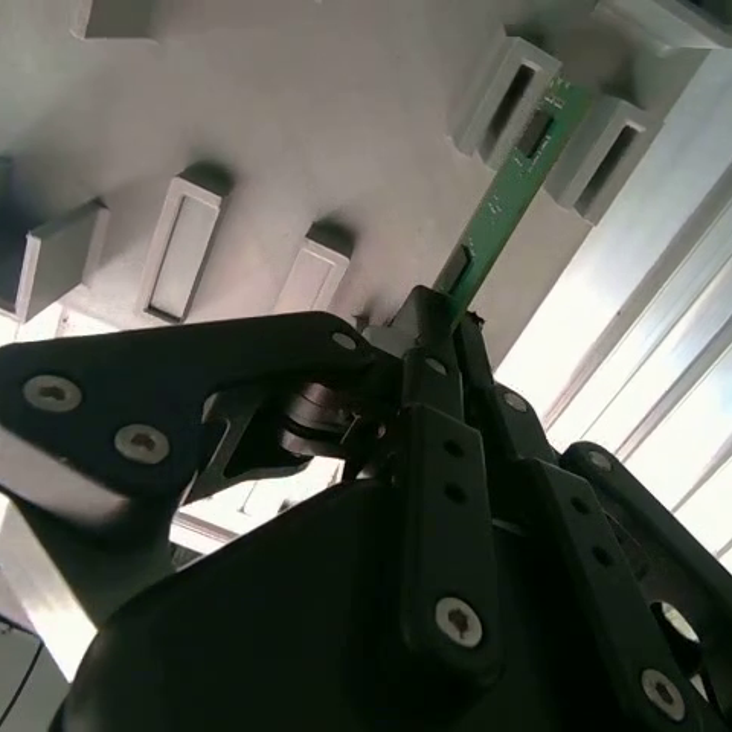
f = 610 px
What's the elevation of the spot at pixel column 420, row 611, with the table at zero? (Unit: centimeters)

16.9

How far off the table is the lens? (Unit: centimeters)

21.2

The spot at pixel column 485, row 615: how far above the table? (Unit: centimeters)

16.6

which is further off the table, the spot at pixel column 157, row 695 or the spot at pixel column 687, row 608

spot at pixel column 157, row 695

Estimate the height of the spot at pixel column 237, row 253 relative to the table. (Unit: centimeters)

0.0

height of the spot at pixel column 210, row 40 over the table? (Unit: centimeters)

0.0

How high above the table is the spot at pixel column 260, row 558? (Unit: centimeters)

16.1

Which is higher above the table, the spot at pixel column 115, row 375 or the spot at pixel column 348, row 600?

spot at pixel column 348, row 600

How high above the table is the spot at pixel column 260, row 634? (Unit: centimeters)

17.1

